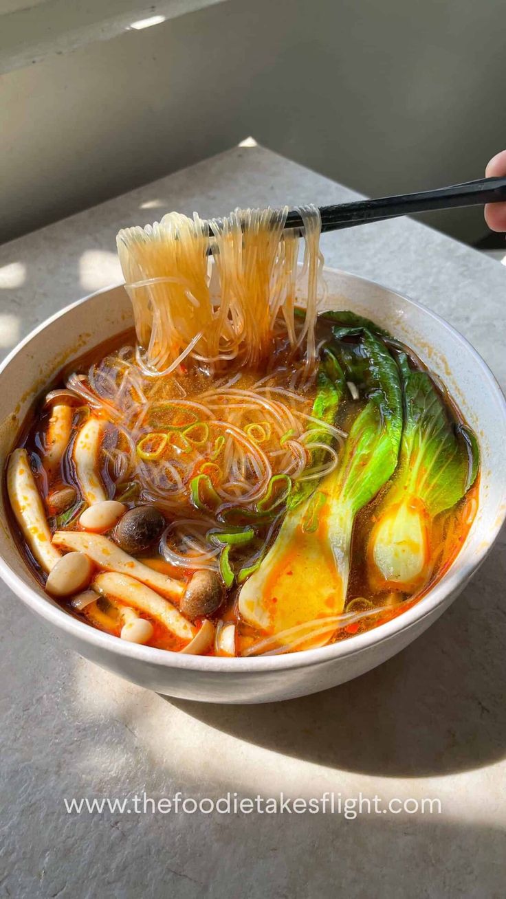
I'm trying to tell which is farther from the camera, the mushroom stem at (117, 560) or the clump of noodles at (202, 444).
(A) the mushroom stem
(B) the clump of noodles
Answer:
(B)
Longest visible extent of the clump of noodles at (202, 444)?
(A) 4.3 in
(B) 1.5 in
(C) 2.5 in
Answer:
(A)
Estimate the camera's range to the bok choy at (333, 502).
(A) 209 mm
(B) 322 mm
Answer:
(B)
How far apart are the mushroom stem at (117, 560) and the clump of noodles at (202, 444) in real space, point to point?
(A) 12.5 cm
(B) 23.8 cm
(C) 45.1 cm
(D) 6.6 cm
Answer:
(D)
